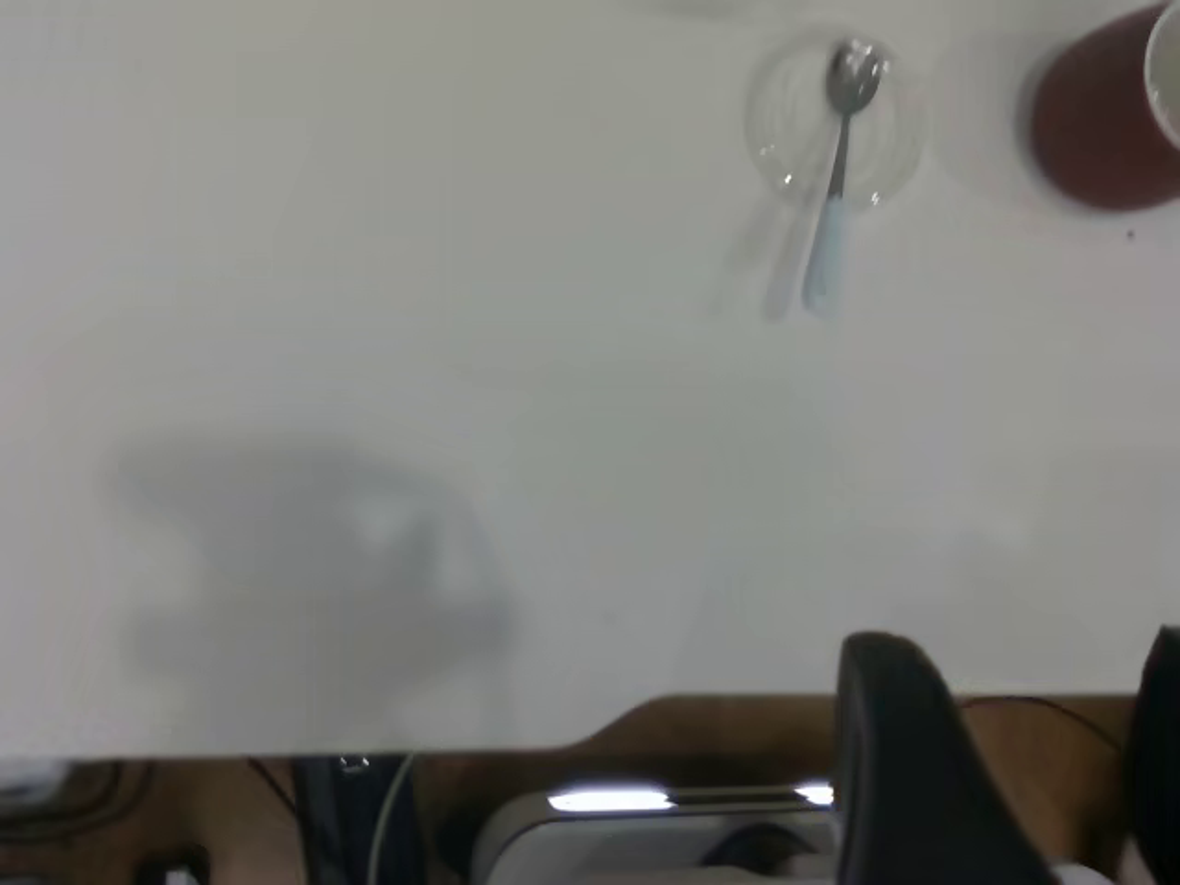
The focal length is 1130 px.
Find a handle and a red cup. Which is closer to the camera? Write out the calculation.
Handle: at (821, 284), depth ≈ 55.4 cm
Red cup: at (1109, 96), depth ≈ 50.3 cm
Comparison: 50.3 < 55.4
Closer: red cup
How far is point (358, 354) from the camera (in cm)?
50.7
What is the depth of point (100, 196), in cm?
48.3
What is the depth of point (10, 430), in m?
0.477
